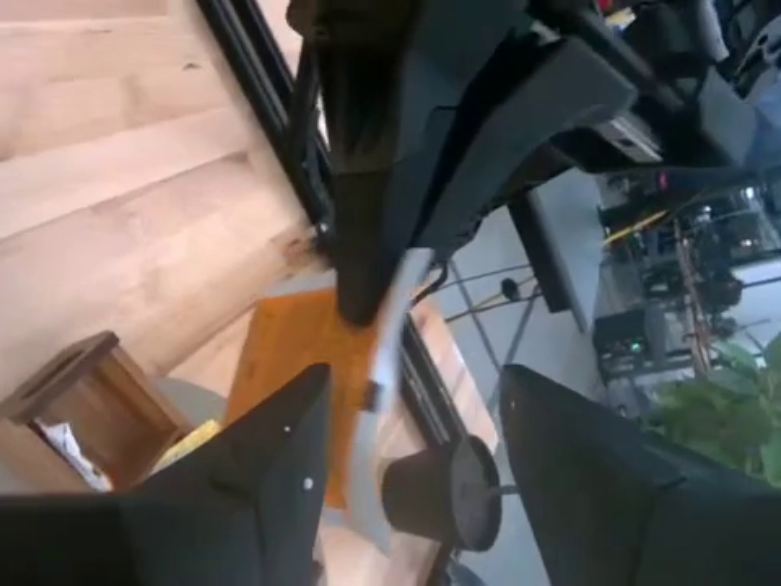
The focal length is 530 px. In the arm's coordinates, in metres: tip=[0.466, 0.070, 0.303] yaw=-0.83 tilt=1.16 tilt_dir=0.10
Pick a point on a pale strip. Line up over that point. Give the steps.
Pale strip: at (391, 326)
Spot straight below the gripper: (380, 394)
Offset right in the picture ≈ 0.000 m
Offset up in the picture ≈ 0.015 m
Picture right, in the arm's axes = (cos(yaw), sin(yaw)) = (cos(-0.83), sin(-0.83)) = (0.675, -0.738)
Picture up, in the arm's axes = (-sin(yaw), cos(yaw)) = (0.738, 0.675)
Move = offset right · picture right + offset up · picture up = 0.000 · (0.675, -0.738) + 0.015 · (0.738, 0.675) = (0.011, 0.010) m
New position = tip + move = (0.466, 0.070) + (0.011, 0.010) = (0.477, 0.080) m
Length of the move = √(0.011² + 0.010²) = 0.015 m
Already lined up (within 0.02 m)? 0.015 < 0.02, so yes
